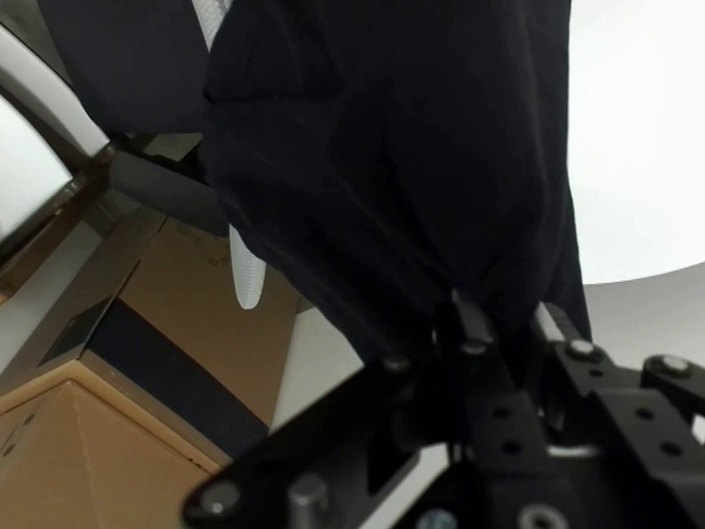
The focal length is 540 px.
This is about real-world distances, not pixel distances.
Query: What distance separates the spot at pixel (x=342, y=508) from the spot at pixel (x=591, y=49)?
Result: About 711mm apart.
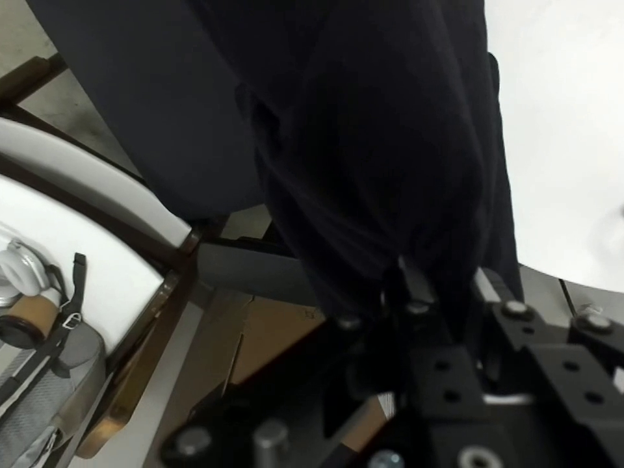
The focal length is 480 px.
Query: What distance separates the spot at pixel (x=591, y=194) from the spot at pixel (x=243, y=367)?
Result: About 761mm apart.
